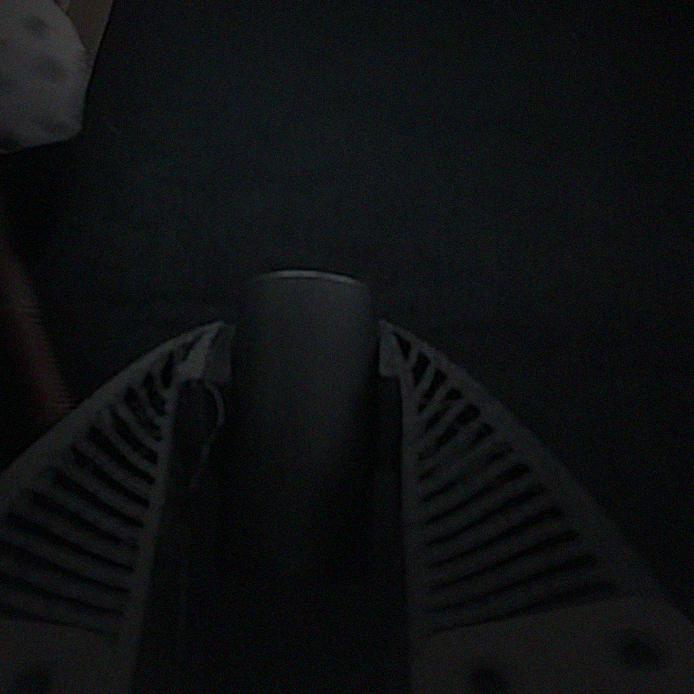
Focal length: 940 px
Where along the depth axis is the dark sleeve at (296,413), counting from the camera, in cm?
12.1

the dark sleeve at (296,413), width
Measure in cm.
2.0

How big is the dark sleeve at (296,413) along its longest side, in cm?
3.9

